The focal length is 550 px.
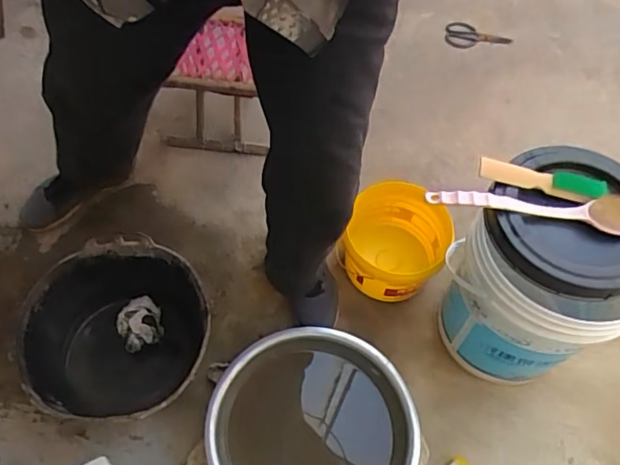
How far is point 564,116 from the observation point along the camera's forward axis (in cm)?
157.0

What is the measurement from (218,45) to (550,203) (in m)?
0.823

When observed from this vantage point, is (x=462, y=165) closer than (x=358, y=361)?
No

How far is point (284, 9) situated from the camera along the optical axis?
24.89 inches

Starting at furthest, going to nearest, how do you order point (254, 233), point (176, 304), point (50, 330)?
1. point (254, 233)
2. point (176, 304)
3. point (50, 330)

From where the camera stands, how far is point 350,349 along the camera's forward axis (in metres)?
1.111

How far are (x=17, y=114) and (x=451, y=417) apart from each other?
132.9 cm

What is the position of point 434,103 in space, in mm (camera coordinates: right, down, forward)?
(363, -378, 1621)

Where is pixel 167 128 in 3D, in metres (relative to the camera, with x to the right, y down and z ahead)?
(-0.407, -0.296, 1.534)

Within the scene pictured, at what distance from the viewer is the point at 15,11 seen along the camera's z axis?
1509 millimetres

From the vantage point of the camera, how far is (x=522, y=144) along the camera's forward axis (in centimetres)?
150.2

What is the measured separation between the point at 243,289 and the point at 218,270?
80 millimetres

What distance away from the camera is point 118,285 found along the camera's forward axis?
118.8cm

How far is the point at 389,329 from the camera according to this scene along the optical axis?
1.227 m

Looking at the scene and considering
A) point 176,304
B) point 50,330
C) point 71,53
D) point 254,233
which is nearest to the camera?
point 71,53

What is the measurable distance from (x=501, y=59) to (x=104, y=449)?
1506 mm

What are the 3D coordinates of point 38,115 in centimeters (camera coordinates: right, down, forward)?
(-74.8, -32.2, 147.0)

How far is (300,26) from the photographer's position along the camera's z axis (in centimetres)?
64.7

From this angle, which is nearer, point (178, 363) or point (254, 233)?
point (178, 363)

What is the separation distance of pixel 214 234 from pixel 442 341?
0.602 m

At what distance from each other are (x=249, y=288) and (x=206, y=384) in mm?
245

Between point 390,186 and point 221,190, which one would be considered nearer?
point 390,186

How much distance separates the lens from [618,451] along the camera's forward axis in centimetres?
115.1
